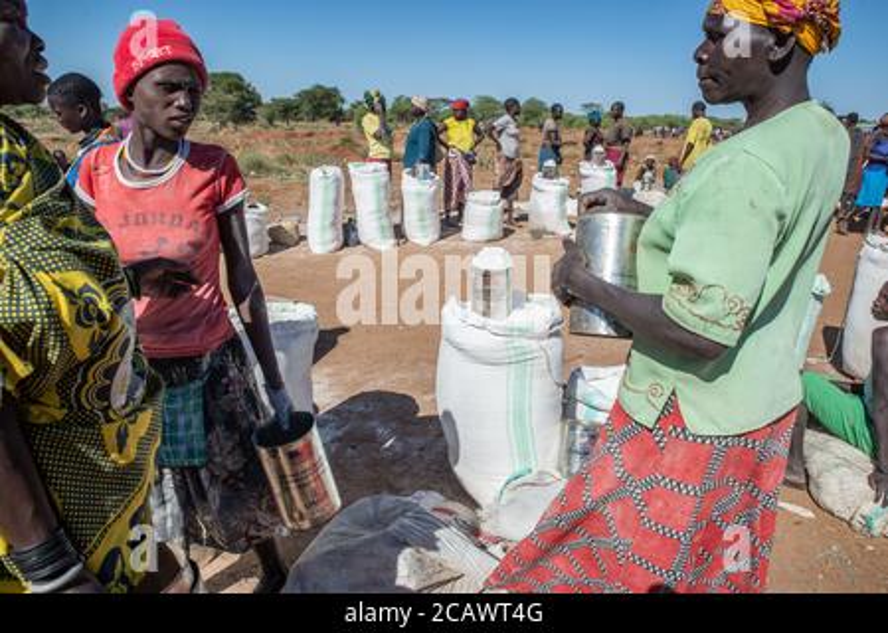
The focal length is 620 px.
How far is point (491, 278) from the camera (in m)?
2.248
